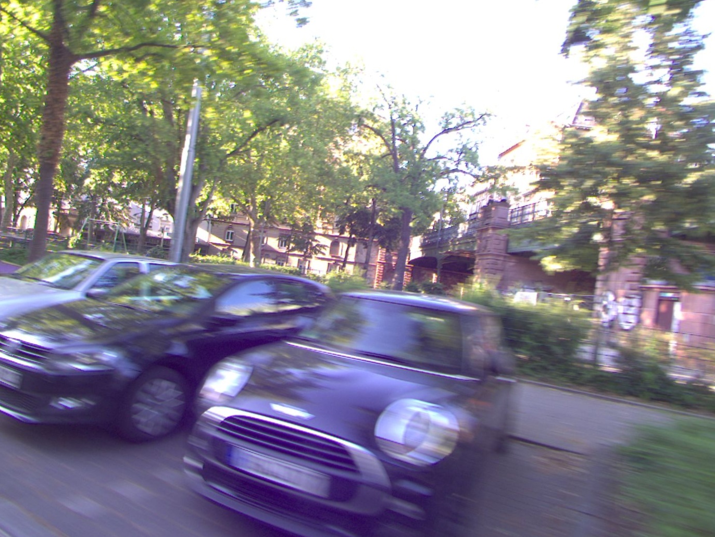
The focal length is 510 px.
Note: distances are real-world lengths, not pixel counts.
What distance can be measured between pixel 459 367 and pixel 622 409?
18.9 feet

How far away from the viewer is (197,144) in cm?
1825

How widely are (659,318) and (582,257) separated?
969 cm

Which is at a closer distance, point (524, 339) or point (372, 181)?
point (524, 339)

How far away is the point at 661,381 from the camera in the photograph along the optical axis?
9.83 m

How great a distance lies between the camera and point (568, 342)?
10816mm

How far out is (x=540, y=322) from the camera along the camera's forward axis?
10.5 m

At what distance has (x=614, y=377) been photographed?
9.88 m

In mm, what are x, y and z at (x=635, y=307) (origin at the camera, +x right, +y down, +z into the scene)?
(10651, 1449, 19832)

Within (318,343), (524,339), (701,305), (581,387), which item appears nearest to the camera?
(318,343)

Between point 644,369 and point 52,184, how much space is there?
36.5 feet

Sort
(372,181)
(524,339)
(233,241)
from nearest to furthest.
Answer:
(524,339)
(372,181)
(233,241)

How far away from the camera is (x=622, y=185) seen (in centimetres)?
989

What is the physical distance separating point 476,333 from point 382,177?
1217 inches

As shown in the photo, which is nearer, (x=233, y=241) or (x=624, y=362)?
(x=624, y=362)

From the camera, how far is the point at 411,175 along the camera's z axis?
112 feet

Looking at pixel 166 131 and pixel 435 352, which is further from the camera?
pixel 166 131

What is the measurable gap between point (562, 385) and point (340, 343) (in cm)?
722

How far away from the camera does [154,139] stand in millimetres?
17189

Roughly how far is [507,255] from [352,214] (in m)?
19.5

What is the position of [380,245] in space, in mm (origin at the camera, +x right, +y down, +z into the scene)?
(2282, -2178, 51449)

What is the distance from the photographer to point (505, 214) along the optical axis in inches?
1367

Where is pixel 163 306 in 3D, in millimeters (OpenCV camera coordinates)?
(-1835, 350, 4827)
